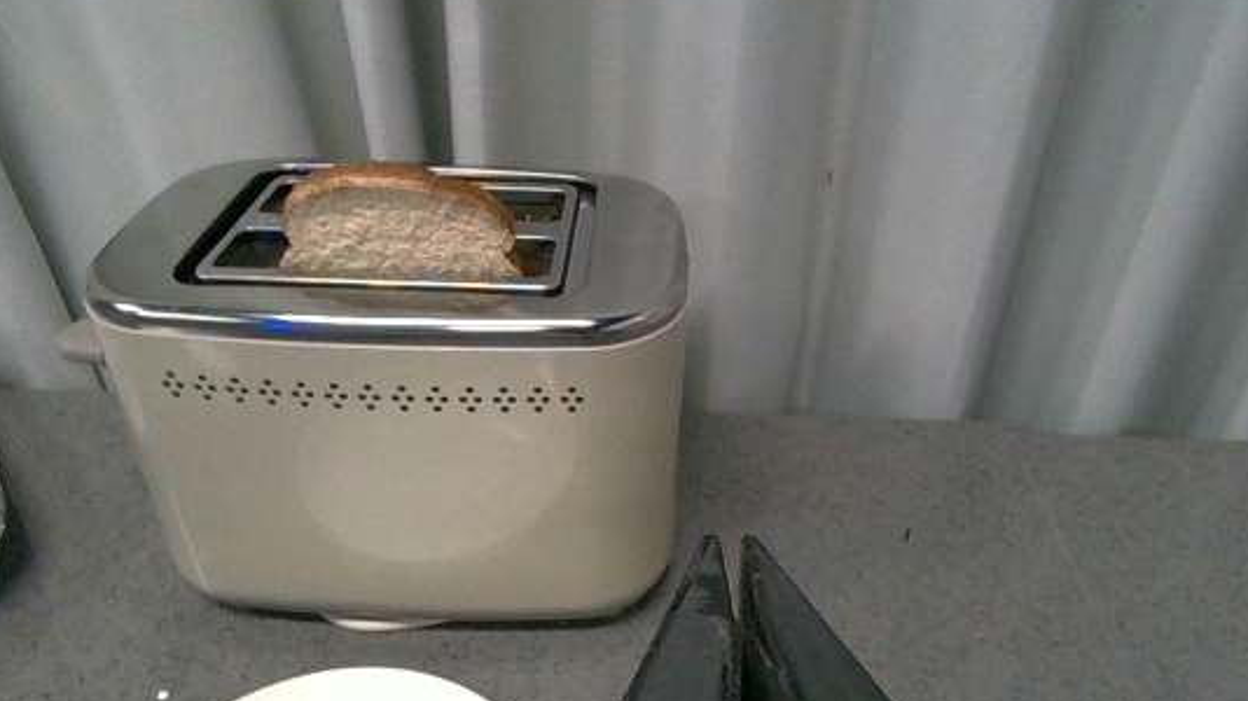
gripper aperture needed for the bread?
[A] 19.2 centimetres
[B] 4.6 centimetres
[C] 11.9 centimetres
[D] 7.4 centimetres
[B]
What's your best estimate of how long the bread is?
[A] 61.1 centimetres
[B] 9.4 centimetres
[C] 32.8 centimetres
[D] 17.6 centimetres
[B]
need distance the toaster near (372, 452) to the bread near (356, 218)
[A] 5.3 centimetres
[B] 9.6 centimetres
[B]
